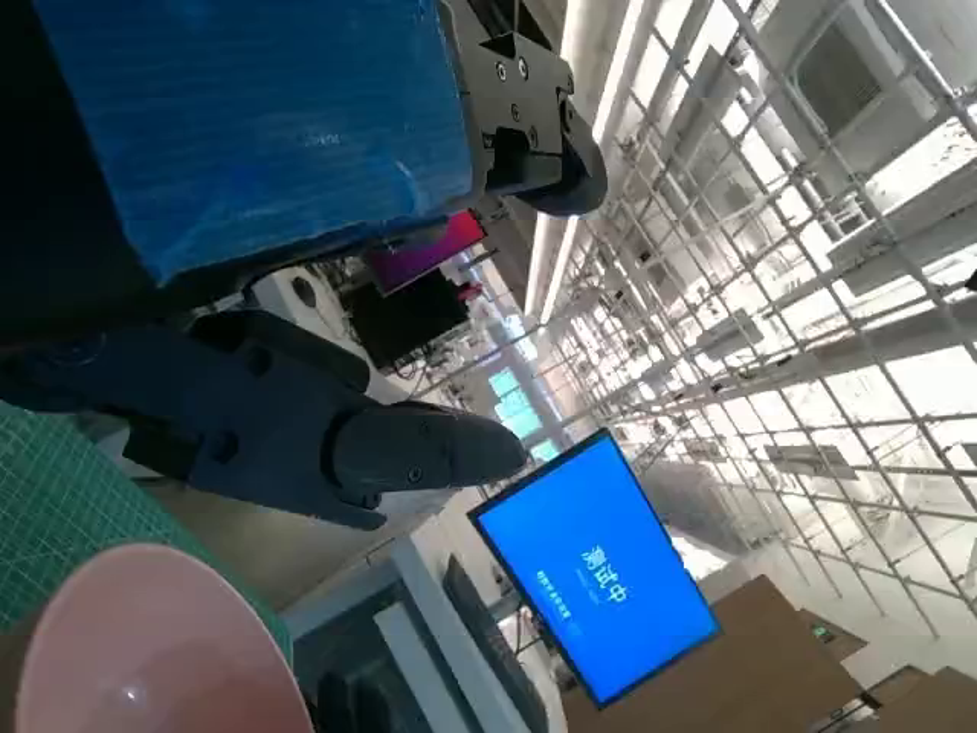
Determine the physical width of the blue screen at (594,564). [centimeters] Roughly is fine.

~32 cm

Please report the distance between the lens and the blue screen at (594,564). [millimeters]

~1212 mm

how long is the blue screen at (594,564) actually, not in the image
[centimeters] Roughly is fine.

~49 cm

